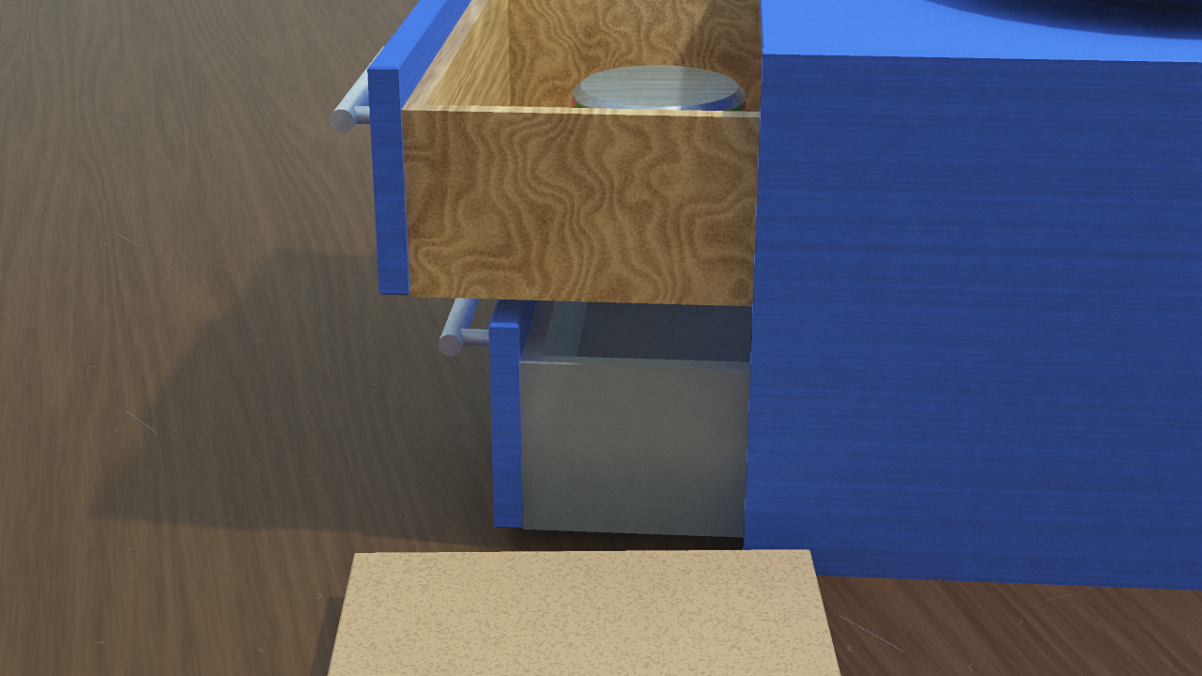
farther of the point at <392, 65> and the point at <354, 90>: point at <354, 90>
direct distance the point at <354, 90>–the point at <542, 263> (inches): 6
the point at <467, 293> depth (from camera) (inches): 28
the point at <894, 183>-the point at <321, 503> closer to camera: point at <894, 183>
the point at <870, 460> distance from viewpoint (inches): 28
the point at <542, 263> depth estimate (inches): 27
